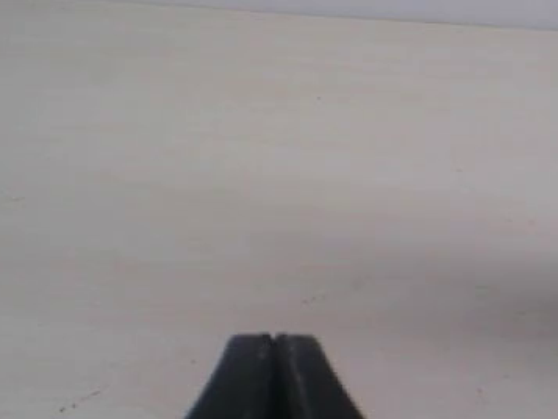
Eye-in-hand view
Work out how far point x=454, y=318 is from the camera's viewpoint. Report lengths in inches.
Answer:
About 15.0 in.
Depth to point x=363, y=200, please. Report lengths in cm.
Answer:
About 45.6 cm.
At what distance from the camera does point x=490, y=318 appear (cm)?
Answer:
About 38.2 cm.
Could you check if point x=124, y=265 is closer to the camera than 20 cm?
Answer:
No.
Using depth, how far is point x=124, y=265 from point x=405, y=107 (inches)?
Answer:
About 9.6 in.
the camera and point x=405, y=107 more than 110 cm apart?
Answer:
No.
